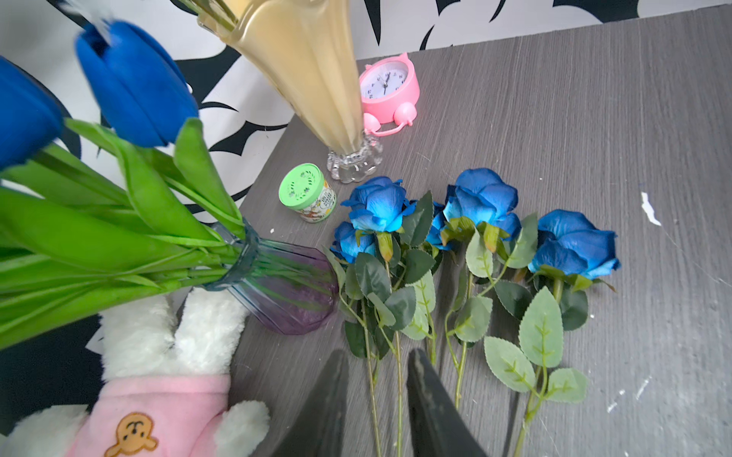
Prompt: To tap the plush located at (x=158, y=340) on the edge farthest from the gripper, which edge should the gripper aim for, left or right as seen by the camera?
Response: left

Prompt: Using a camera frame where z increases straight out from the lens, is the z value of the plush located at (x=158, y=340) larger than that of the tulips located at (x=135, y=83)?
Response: yes

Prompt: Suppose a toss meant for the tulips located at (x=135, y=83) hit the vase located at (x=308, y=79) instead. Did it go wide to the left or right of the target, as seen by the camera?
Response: right

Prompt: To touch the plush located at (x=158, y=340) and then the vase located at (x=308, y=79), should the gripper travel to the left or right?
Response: right

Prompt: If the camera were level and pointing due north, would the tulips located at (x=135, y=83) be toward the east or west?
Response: west

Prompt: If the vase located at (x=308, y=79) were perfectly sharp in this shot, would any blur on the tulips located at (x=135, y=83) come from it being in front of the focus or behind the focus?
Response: in front of the focus

